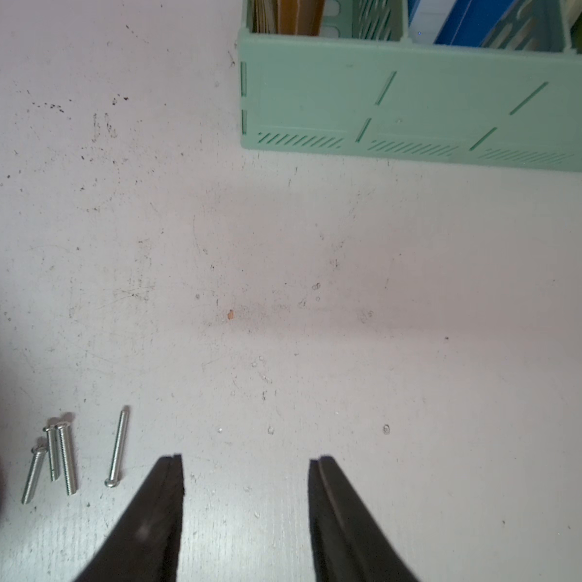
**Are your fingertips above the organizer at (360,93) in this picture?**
No

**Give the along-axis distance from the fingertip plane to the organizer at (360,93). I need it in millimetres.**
156 millimetres

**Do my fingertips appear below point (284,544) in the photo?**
No

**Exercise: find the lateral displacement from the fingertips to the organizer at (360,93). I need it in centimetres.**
Right: 6.1 centimetres

